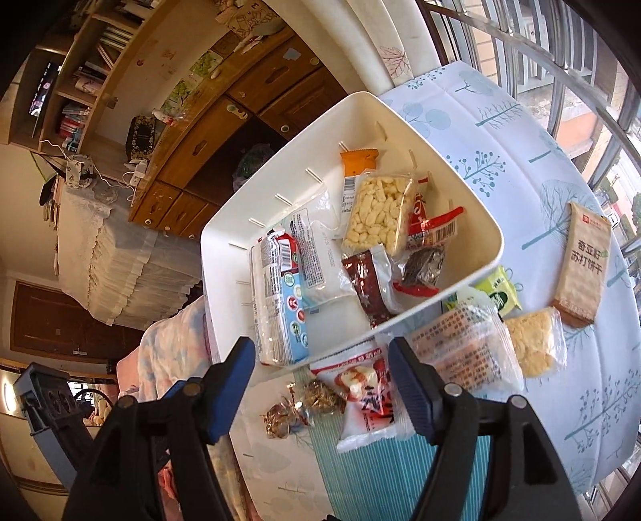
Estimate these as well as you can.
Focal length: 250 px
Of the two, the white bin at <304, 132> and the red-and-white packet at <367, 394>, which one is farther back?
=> white bin
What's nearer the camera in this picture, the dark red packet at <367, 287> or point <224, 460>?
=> dark red packet at <367, 287>
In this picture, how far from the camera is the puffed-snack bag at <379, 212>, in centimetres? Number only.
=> 23.8
